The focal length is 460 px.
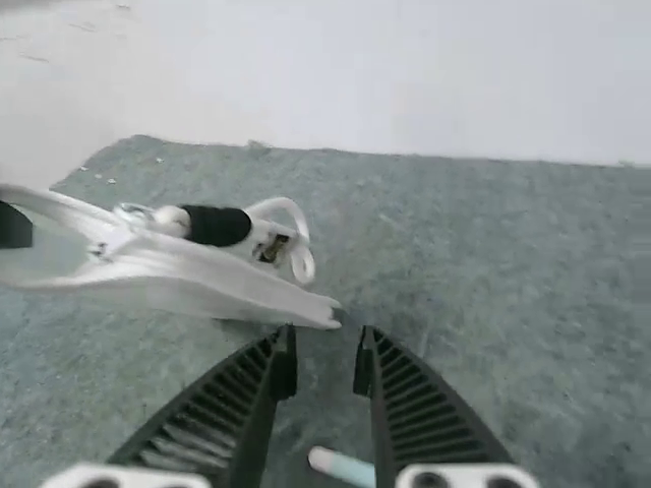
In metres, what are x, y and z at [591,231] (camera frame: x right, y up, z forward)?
(0.190, 0.010, 0.341)

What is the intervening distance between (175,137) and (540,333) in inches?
21.31

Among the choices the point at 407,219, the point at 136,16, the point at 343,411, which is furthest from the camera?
the point at 136,16

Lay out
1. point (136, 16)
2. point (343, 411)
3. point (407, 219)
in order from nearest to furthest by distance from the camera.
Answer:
point (343, 411)
point (407, 219)
point (136, 16)

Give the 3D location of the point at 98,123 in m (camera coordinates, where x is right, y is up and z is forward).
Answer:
(-0.358, 0.184, 0.698)

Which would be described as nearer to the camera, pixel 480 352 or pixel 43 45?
pixel 480 352

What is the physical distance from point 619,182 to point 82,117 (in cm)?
71.3

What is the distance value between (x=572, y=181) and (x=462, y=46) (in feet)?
0.491

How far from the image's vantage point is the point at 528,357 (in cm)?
27.3

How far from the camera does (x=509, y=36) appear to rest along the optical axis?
0.378 m

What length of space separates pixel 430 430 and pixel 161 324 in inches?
12.93

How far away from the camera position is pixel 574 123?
40.1cm

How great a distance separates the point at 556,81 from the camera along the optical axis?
15.16 inches

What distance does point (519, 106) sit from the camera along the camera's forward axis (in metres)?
0.411

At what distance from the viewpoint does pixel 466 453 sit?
8.1 centimetres

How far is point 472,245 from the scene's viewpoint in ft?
1.166

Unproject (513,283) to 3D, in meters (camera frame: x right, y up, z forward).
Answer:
(0.123, -0.027, 0.317)

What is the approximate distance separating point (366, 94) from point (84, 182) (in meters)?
0.392

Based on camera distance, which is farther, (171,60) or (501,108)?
(171,60)

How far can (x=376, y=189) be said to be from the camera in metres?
0.443

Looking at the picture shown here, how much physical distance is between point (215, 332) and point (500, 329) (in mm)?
206

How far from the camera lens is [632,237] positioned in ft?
1.078

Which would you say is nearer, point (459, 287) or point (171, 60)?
point (459, 287)
